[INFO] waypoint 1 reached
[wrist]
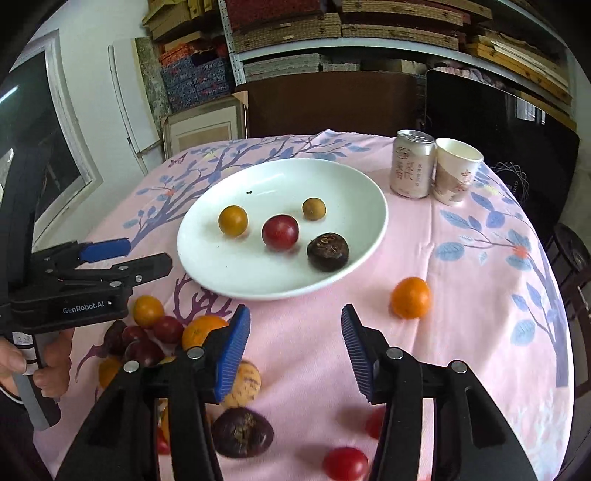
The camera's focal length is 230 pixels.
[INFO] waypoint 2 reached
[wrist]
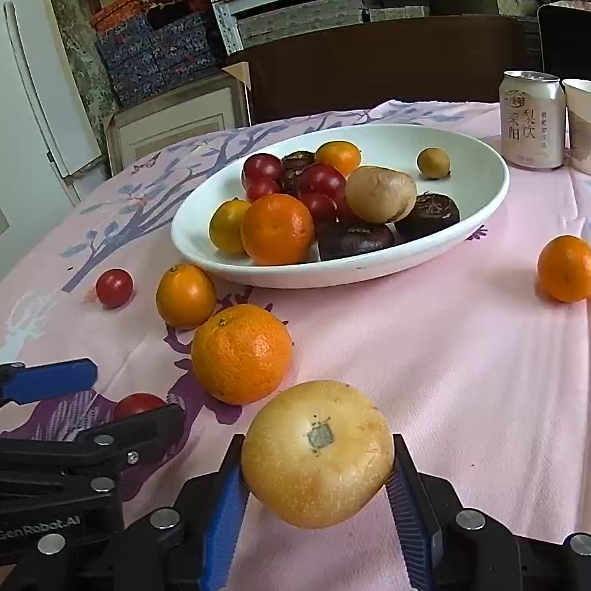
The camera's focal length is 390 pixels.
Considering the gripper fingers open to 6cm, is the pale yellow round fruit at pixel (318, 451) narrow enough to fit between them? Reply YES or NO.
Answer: YES.
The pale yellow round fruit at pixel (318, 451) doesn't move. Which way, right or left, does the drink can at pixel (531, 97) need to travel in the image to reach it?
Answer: left
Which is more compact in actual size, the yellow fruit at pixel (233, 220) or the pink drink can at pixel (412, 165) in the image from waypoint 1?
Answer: yellow fruit
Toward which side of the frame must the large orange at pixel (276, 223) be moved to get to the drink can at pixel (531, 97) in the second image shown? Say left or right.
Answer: right
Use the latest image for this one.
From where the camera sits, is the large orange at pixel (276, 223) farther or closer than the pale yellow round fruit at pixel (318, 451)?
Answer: farther
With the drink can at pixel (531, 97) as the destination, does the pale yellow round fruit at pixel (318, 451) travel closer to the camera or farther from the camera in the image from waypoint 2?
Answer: farther
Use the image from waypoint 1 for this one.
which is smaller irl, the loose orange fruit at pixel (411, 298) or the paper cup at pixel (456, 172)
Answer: loose orange fruit
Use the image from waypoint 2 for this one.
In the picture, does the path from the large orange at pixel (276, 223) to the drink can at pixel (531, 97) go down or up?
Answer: up
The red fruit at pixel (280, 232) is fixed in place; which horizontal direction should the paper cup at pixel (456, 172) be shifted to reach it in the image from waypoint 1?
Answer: left
